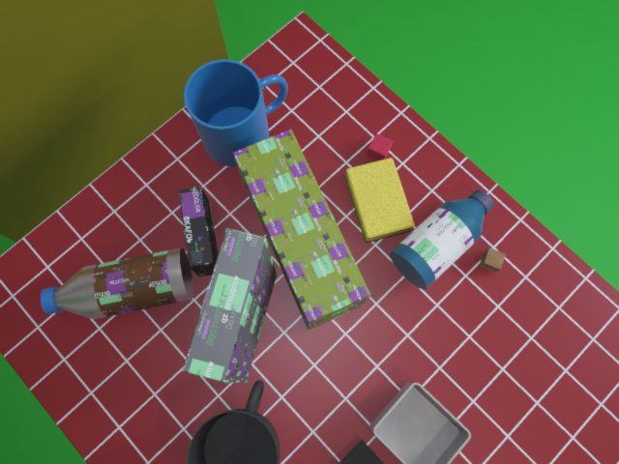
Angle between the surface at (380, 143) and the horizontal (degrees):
0°
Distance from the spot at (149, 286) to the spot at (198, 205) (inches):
4.2 inches
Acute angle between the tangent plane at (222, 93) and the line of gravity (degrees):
0°
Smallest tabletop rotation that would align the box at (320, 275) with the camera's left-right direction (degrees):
66°
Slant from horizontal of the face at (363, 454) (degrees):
0°
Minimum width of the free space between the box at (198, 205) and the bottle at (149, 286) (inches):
0.4 inches
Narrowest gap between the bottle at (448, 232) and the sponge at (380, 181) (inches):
0.2 inches
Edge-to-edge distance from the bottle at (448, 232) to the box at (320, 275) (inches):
2.1 inches
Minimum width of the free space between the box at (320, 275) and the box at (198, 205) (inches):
1.9 inches
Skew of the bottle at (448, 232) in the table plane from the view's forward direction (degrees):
48°
